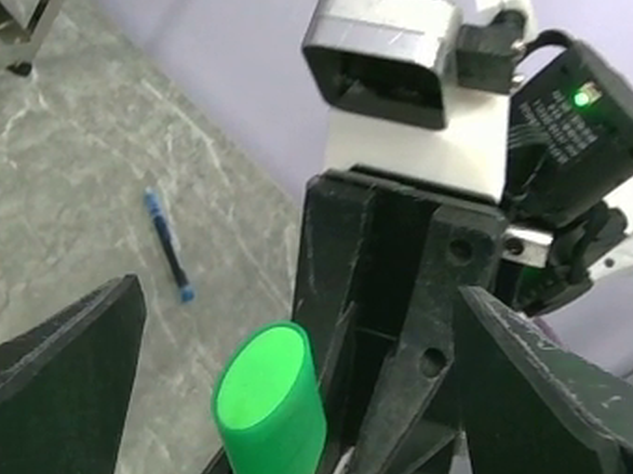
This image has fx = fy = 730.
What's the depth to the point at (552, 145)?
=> 0.272 m, roughly.
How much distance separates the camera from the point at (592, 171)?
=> 0.271 m, roughly.
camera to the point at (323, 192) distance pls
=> Approximately 0.222 m.
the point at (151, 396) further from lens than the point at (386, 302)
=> Yep
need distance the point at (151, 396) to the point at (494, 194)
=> Roughly 0.389 m.
